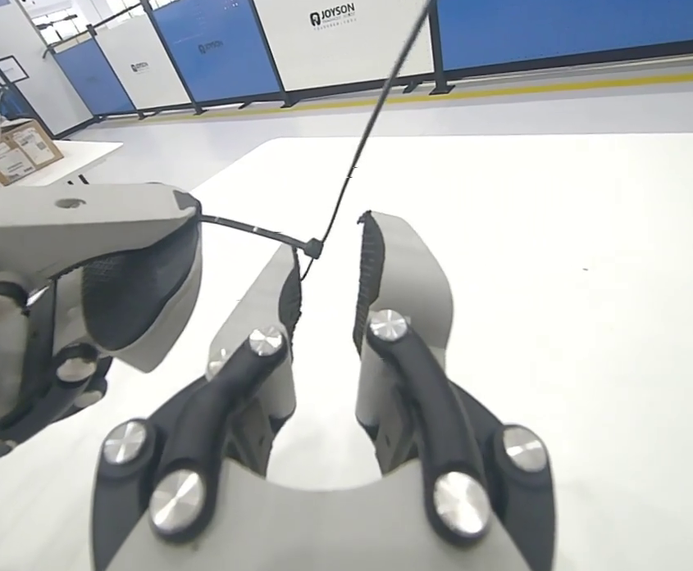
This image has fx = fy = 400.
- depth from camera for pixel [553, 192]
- Pixel [553, 192] sits about 35 cm away.
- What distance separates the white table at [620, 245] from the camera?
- About 28 cm.
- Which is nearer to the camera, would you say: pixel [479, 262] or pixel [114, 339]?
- Should be pixel [114, 339].
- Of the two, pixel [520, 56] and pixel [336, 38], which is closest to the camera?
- Pixel [520, 56] is closer to the camera.
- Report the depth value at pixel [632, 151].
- The camera is 36 cm from pixel [632, 151].
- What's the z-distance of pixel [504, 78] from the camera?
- Roughly 206 cm.
